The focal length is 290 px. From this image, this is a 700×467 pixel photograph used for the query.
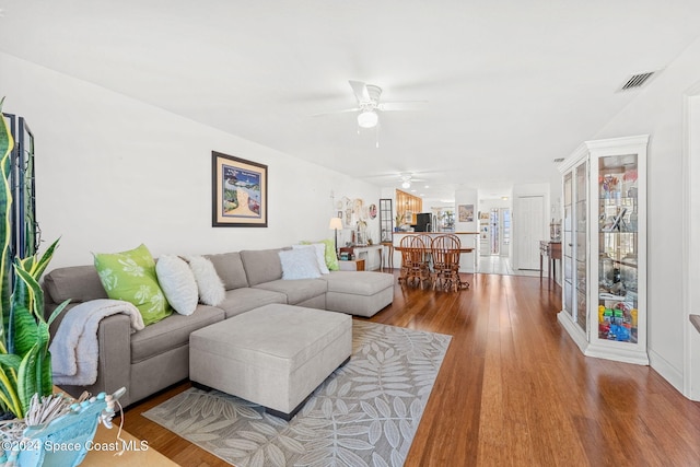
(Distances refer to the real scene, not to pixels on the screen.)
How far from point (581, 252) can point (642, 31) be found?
2046 millimetres

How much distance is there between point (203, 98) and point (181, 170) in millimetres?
870

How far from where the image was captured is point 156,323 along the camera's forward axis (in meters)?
2.13

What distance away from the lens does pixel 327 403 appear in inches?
76.8

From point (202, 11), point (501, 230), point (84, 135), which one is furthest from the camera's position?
point (501, 230)

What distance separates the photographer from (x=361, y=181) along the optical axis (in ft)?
24.0

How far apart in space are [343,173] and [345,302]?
339 centimetres

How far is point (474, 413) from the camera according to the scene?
1.82 m

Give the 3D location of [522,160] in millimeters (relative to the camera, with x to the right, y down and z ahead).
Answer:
(2930, -1246, 4988)

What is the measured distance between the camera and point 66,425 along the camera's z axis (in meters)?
0.73

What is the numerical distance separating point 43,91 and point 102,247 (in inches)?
49.3

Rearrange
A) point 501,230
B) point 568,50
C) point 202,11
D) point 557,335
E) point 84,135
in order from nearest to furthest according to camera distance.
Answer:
point 202,11 < point 568,50 < point 84,135 < point 557,335 < point 501,230

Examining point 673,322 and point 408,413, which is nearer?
point 408,413

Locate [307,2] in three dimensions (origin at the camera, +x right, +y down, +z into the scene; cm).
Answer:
(-22, -122, 156)

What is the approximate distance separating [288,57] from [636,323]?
3606mm

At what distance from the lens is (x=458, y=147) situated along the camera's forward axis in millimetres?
4293

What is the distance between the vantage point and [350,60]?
2062 millimetres

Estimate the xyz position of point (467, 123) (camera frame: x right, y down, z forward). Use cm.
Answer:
(133, -125, 332)

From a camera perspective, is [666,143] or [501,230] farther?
[501,230]

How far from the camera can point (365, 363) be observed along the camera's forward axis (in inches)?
98.3

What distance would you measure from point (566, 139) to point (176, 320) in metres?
4.90

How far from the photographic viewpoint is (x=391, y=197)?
28.2ft
